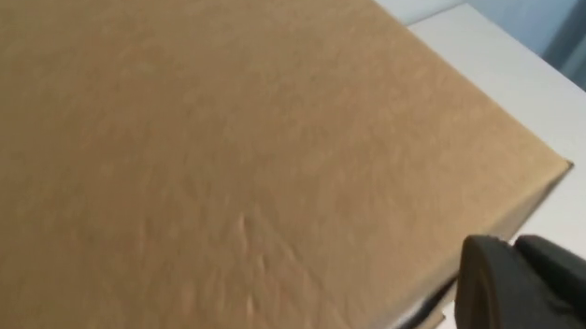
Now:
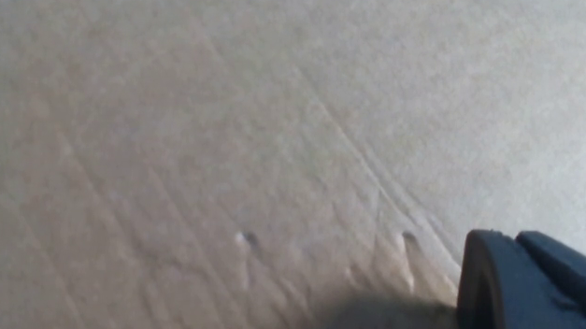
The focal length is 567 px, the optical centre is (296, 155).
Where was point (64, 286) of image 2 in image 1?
[54, 234]
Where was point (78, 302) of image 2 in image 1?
[61, 240]
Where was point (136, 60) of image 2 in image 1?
[94, 133]
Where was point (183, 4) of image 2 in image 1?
[121, 103]
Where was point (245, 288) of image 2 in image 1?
[144, 234]
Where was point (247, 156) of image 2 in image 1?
[151, 174]
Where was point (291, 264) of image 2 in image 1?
[170, 223]
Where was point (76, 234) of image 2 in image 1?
[60, 212]
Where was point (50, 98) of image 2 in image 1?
[49, 154]
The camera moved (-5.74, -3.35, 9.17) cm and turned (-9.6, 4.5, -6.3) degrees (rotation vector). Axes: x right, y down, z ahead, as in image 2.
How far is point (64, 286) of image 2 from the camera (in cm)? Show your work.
Match in image 1: (54, 234)
Lens distortion: small
With the camera's turn undone = (54, 234) rotated by (9.6, -4.5, 6.3) degrees = (-1, 109)
Disparity in y = 109 - 286 = -177 px
Pixels from centre = 109 - 155 = -46 px
Depth = (focal length × move down - pixels from centre × move ahead) / disparity = (567 × (-3.35) - (-46) × 9.17) / (-177) = (-1899.45 - (-421.82)) / (-177) = -1477.63 / (-177) = 8.3 cm
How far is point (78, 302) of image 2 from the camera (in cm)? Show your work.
Match in image 1: (61, 240)
Lens distortion: small
With the camera's turn undone = (61, 240) rotated by (9.6, -4.5, 6.3) degrees = (6, 116)
Disparity in y = 116 - 302 = -186 px
Pixels from centre = 116 - 155 = -39 px
Depth = (focal length × move down - pixels from centre × move ahead) / disparity = (567 × (-3.35) - (-39) × 9.17) / (-186) = (-1899.45 - (-357.63)) / (-186) = -1541.82 / (-186) = 8.3 cm
